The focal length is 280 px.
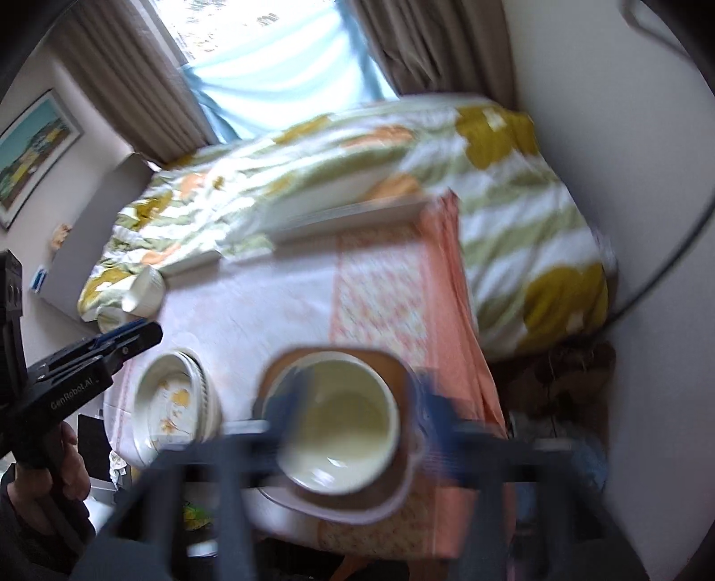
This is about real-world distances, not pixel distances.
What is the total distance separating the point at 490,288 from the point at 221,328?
454 millimetres

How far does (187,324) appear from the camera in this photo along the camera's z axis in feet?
1.295

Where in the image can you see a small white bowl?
(147, 286)

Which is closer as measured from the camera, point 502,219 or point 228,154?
point 502,219

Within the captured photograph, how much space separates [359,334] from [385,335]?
0.096 feet

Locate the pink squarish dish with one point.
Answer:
[384, 505]

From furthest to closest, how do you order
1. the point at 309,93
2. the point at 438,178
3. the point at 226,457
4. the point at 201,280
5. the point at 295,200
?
the point at 309,93
the point at 295,200
the point at 438,178
the point at 201,280
the point at 226,457

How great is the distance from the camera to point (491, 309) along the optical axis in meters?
0.458

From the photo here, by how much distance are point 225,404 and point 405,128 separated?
0.925 metres

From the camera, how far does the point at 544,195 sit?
1.562ft

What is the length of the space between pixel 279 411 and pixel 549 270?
1.683 ft

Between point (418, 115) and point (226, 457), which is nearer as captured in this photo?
point (226, 457)

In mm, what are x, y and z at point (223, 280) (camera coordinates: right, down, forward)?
(-221, -39, 411)

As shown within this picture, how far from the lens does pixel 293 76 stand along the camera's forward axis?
1.015m

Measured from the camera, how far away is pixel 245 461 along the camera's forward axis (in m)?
0.060

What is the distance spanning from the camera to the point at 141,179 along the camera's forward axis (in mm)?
1158

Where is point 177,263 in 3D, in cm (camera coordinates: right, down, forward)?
(-35.1, -7.9, 44.7)

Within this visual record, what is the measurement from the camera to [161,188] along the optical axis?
3.690ft

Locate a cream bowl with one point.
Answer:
(339, 425)

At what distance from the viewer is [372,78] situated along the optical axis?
1.041m
